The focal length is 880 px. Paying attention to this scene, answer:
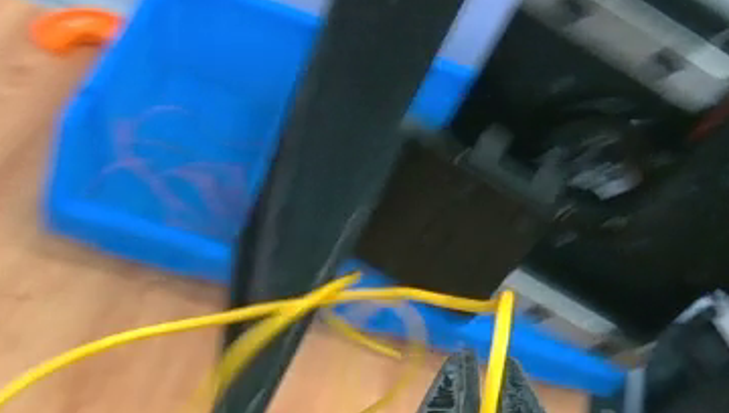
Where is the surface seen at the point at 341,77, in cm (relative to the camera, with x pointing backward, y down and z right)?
(-15.4, -2.2, -0.3)

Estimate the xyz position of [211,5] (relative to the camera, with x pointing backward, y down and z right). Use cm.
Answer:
(-79.1, -17.1, -12.7)

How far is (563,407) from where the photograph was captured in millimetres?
709

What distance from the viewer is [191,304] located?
0.705 meters

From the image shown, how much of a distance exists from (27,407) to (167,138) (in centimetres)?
27.0

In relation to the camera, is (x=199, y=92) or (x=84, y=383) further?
(x=199, y=92)

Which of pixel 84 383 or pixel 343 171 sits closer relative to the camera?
pixel 343 171

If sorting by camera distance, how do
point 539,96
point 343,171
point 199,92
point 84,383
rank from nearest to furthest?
1. point 343,171
2. point 539,96
3. point 84,383
4. point 199,92

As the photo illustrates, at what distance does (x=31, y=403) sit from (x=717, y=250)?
556mm

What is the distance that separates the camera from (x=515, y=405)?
112mm

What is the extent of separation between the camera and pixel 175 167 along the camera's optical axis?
0.782m

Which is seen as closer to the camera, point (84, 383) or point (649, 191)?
point (649, 191)

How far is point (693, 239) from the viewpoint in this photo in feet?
0.578

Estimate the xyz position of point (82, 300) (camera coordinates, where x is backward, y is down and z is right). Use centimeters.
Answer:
(-68.8, 7.2, -20.8)

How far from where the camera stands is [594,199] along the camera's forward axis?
0.188 metres

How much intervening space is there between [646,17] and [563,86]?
1.06 inches

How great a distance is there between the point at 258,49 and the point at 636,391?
45.0 cm

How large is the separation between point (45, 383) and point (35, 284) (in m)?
0.085

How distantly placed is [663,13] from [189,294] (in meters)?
0.598

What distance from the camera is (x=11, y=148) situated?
767 millimetres

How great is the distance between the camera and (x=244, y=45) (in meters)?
0.814

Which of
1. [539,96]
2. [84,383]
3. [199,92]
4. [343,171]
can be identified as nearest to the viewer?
[343,171]

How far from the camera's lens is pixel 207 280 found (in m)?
0.720
